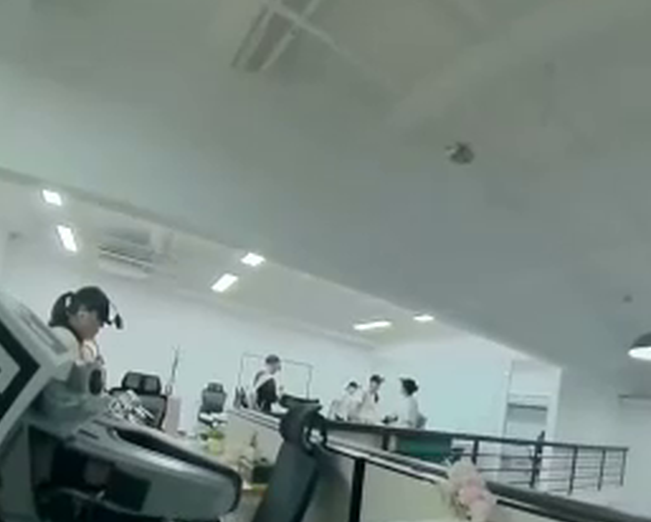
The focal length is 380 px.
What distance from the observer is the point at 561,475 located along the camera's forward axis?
4.451 metres

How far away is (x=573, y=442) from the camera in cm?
480.4

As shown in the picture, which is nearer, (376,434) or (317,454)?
(317,454)

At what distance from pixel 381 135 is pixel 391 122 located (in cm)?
14.8

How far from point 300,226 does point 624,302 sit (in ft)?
15.469

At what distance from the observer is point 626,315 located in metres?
4.703

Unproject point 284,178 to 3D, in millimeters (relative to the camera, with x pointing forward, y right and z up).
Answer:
(3163, -318, 631)

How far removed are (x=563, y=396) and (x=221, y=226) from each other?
17.396ft

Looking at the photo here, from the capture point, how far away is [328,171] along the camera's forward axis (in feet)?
10.845

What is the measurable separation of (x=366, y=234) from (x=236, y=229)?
1.072m

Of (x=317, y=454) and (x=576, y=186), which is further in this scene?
(x=576, y=186)

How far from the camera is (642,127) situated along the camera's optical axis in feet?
7.891

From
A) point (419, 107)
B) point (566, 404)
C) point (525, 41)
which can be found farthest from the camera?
point (566, 404)

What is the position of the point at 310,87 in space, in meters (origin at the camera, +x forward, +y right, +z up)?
(3.269, -0.173, 1.404)

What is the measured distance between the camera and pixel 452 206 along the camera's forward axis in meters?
3.778

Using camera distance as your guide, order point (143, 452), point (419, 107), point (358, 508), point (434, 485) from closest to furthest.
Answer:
point (143, 452), point (434, 485), point (358, 508), point (419, 107)

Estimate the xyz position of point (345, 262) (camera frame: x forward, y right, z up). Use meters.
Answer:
(3.340, 0.166, -0.007)

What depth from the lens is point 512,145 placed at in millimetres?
3210

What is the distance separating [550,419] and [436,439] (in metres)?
2.678

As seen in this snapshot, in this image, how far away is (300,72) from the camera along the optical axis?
319.2cm

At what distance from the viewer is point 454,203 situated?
3781 mm

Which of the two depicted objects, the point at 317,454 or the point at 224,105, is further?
the point at 224,105

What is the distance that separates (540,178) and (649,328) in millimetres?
3768
